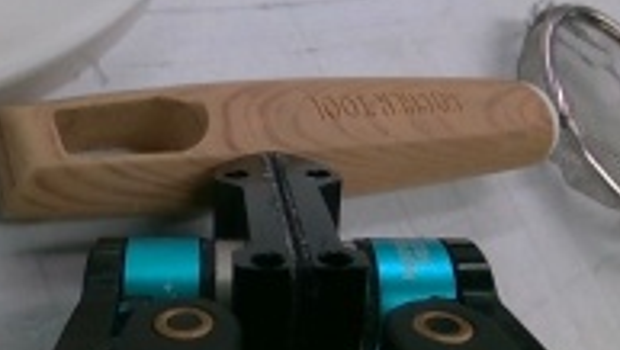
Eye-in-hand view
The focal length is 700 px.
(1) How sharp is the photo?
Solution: Slightly blurry and low resolution.
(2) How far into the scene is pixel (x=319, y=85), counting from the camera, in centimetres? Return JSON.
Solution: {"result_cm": 10.8}
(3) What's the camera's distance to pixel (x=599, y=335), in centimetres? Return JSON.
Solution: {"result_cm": 17.7}
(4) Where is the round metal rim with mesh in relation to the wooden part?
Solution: The metal rim is next to the right end of the wooden part.
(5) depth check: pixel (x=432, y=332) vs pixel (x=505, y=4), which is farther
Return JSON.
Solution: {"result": "pixel (x=505, y=4)"}
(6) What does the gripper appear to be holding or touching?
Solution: Its closed black jaws appear to be at or touching a wooden handle.
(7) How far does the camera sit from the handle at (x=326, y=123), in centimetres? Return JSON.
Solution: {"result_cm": 10.5}
